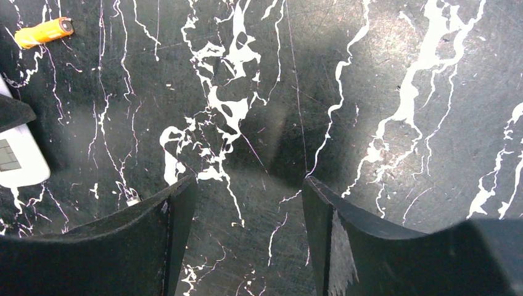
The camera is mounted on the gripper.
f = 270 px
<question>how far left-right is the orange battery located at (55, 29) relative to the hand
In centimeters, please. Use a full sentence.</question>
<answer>The left/right displacement of the orange battery located at (55, 29) relative to the tool tip is 12.5 cm left.</answer>
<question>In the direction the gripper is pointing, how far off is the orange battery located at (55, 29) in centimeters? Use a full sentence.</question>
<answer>Counting only the direction the gripper points, the orange battery located at (55, 29) is ahead of the jaw tips by 9.0 cm.</answer>
